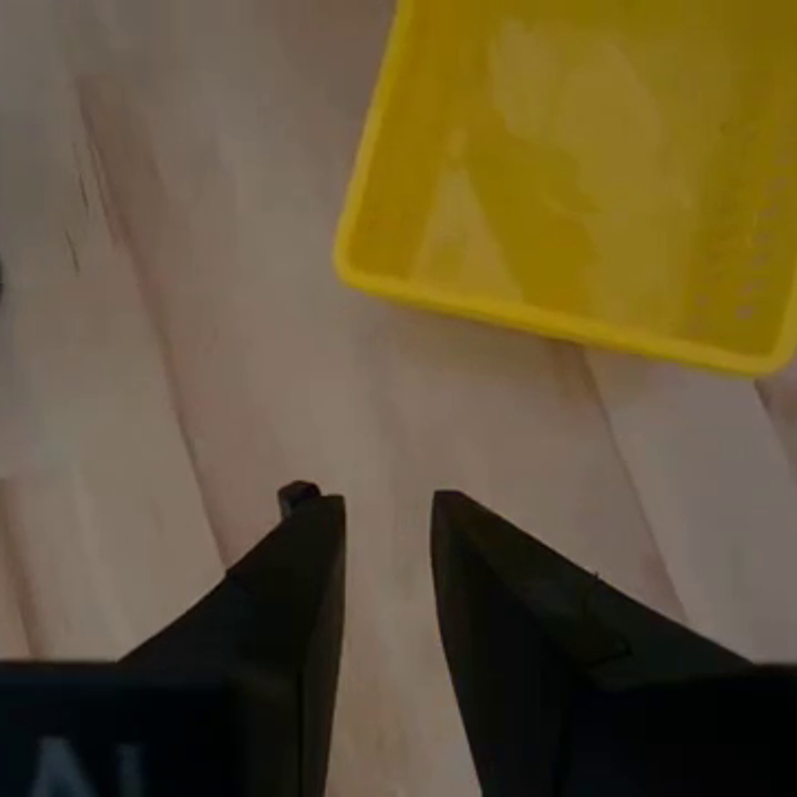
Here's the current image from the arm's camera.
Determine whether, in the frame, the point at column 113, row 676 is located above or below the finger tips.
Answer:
Below.
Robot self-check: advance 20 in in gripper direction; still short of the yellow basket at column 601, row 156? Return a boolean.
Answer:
False
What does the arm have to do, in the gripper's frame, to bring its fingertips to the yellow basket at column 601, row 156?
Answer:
Right 79 mm / up 52 mm / forward 158 mm.
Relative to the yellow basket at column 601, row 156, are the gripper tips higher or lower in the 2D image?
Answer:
Lower.
